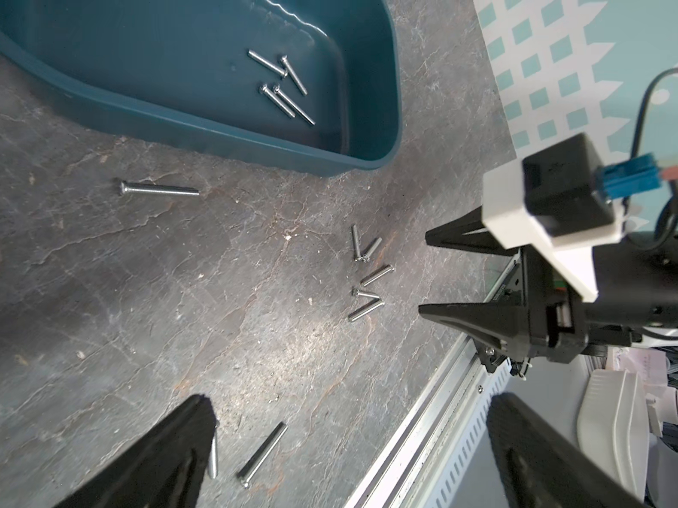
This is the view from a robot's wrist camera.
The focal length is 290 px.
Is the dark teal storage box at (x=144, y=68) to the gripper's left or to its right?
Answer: Left!
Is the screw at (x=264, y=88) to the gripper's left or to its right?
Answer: Left!
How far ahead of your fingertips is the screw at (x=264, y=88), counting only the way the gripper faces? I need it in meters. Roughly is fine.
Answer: 0.20 m along the approach axis.
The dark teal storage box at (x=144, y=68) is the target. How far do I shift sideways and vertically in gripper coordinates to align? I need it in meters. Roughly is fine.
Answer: Shift 0.13 m left and 0.10 m up.
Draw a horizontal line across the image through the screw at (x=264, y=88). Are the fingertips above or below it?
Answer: In the image, the fingertips are below the screw at (x=264, y=88).
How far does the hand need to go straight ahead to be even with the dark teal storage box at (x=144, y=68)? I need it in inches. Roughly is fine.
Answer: 6 in forward.
